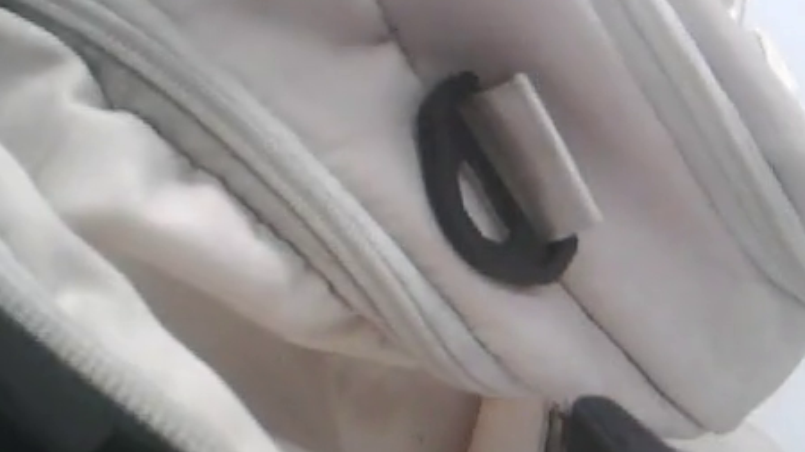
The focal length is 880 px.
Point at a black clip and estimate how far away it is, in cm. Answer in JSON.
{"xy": [517, 259], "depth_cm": 18.8}
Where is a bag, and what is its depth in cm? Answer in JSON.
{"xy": [537, 177], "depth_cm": 18.7}
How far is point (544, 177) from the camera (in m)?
0.187
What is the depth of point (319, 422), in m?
0.285
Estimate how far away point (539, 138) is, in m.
0.182
